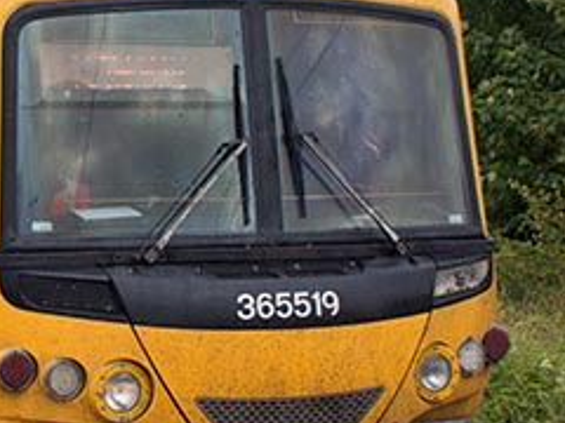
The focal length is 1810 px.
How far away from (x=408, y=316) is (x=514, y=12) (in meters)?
13.2

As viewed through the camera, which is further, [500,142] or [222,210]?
[500,142]

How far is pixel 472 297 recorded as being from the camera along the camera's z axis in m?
7.47

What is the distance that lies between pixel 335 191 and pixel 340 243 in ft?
0.71

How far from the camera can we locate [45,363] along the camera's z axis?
6.52 m

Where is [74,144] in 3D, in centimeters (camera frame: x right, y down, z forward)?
(-78, -25, 674)

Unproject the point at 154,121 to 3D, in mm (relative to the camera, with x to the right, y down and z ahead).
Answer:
(-486, -344, 6857)

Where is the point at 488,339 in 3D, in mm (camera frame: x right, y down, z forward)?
(841, 527, 7545)

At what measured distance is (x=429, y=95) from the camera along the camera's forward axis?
761cm

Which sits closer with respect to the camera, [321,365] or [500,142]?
[321,365]

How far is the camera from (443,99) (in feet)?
25.1

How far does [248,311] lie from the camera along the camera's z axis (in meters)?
6.69

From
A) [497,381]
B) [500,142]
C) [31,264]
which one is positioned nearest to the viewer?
[31,264]

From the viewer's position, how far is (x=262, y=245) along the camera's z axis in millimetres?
6869

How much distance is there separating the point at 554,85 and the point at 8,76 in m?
12.7

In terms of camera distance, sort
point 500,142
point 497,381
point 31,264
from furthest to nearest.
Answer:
1. point 500,142
2. point 497,381
3. point 31,264

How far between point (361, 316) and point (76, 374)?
45.0 inches

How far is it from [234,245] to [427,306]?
34.6 inches

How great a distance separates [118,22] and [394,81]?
125 cm

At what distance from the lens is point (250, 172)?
6.94 meters

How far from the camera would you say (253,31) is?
705 cm

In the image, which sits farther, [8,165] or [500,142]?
[500,142]

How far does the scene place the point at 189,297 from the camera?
6.62 meters
